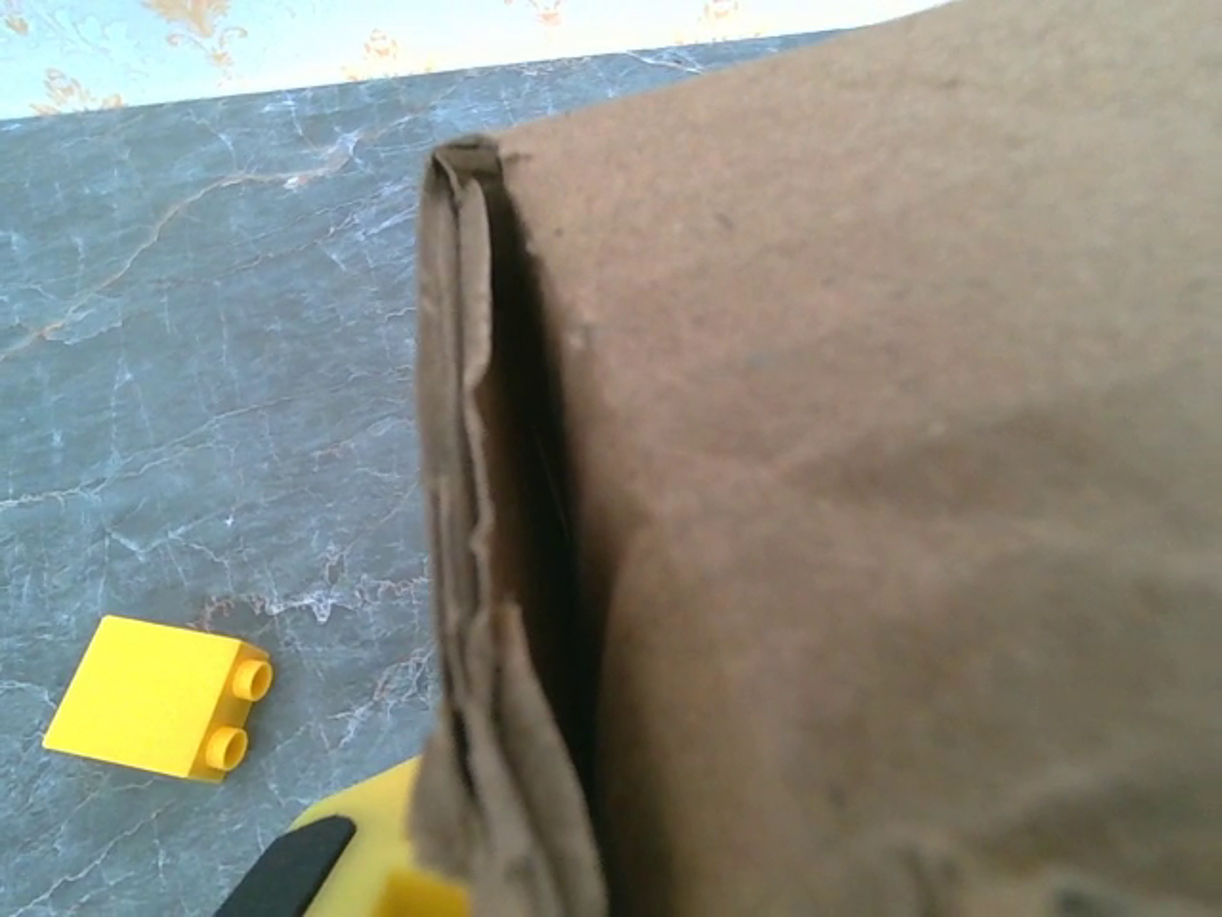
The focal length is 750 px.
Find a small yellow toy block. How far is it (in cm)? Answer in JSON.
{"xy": [159, 698], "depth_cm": 17.4}
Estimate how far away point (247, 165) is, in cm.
28.2
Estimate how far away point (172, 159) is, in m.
0.29
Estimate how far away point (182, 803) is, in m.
0.18
